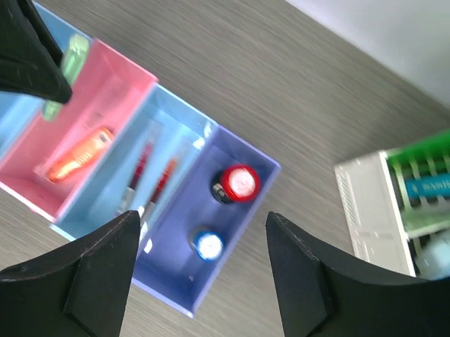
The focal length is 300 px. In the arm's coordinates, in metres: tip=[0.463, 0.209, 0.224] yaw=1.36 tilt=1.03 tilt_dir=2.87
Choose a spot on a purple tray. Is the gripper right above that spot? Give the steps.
Purple tray: at (171, 293)
Spot straight below the gripper: (188, 224)
Gap right in the picture ≈ -0.016 m
Gap up in the picture ≈ -0.068 m
Picture right, in the arm's axes = (cos(yaw), sin(yaw)) = (cos(1.36), sin(1.36)) = (0.209, 0.978)
Picture up, in the arm's axes = (-sin(yaw), cos(yaw)) = (-0.978, 0.209)
Move = gap right × picture right + gap up × picture up = -0.016 × (0.209, 0.978) + (-0.068) × (-0.978, 0.209) = (0.063, -0.030) m
New position = tip + move = (0.463, 0.209) + (0.063, -0.030) = (0.526, 0.179) m
Distance to move = √(0.063² + (-0.030)²) = 0.070 m
Lined up (within 0.02 m)? 0.070 ≥ 0.02, so no
